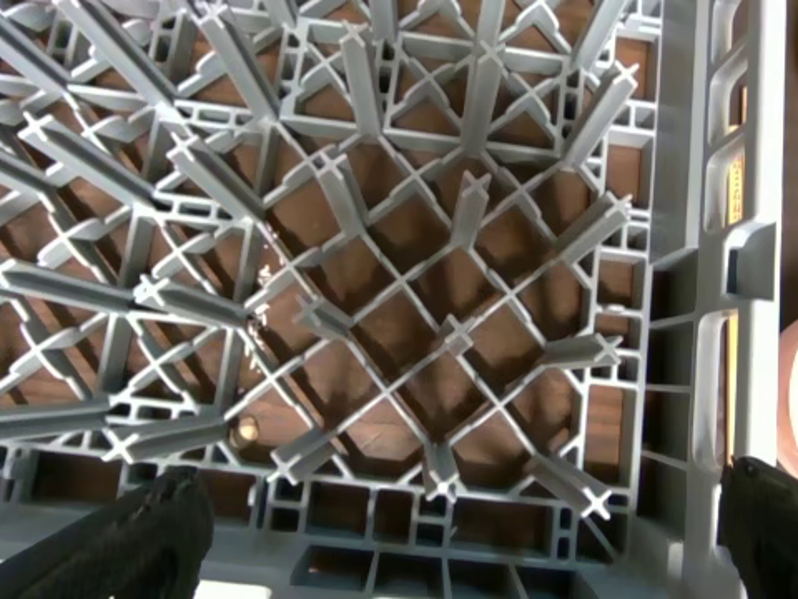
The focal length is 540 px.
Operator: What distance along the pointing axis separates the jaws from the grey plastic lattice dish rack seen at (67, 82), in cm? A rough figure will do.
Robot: Roughly 22 centimetres ahead of the tips.
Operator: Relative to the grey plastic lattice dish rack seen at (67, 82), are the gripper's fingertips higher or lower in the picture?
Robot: The gripper's fingertips are lower in the picture.
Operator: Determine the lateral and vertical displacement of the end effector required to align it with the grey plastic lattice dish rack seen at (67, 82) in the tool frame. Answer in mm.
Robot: You'd move 195 millimetres to the left and 53 millimetres up.
